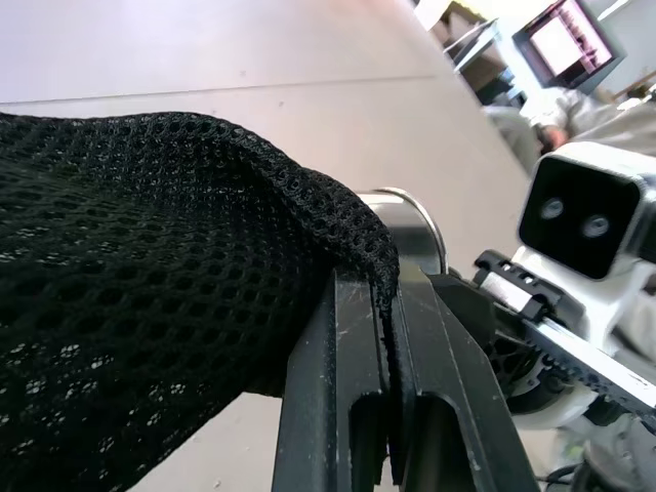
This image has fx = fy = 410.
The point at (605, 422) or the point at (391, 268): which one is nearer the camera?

point at (391, 268)

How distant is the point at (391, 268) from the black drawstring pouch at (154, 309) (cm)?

4.3

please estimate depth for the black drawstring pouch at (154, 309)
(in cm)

6.7

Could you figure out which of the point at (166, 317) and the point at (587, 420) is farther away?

point at (587, 420)

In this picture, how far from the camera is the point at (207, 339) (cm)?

7.0

